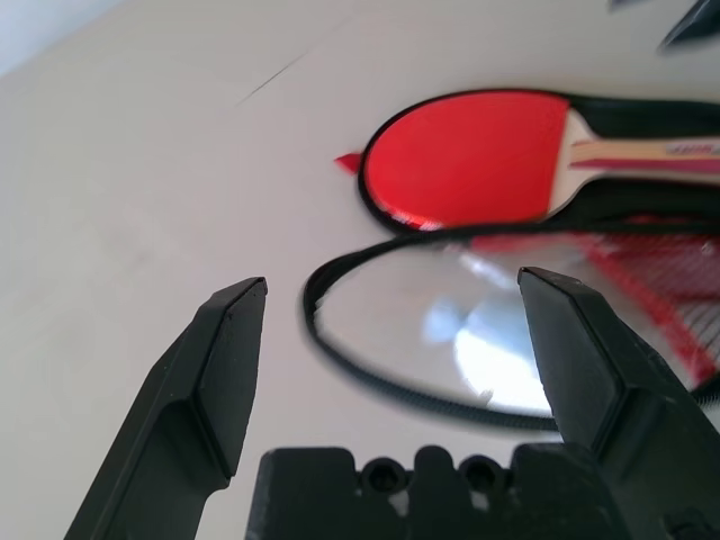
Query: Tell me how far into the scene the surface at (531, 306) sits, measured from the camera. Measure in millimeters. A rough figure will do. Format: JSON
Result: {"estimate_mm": 115}
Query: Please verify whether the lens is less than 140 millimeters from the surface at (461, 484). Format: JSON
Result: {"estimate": true}
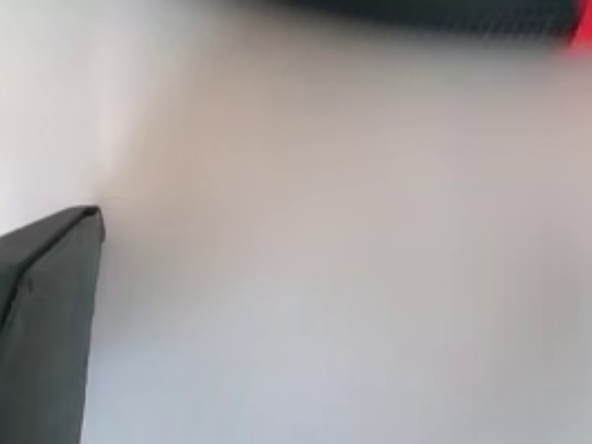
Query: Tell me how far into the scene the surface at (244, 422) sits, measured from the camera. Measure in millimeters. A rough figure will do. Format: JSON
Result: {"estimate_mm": 131}
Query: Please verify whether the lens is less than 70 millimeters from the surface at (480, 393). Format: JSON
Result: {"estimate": false}
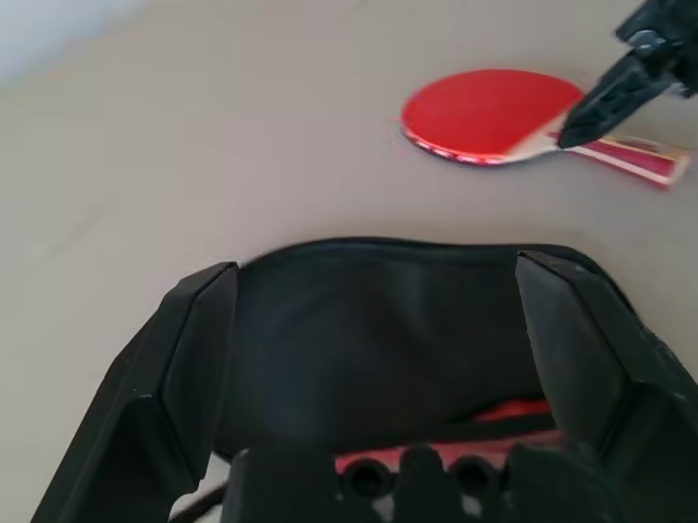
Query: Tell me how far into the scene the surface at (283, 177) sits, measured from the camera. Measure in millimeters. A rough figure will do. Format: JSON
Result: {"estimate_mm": 466}
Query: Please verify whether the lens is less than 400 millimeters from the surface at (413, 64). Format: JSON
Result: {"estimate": false}
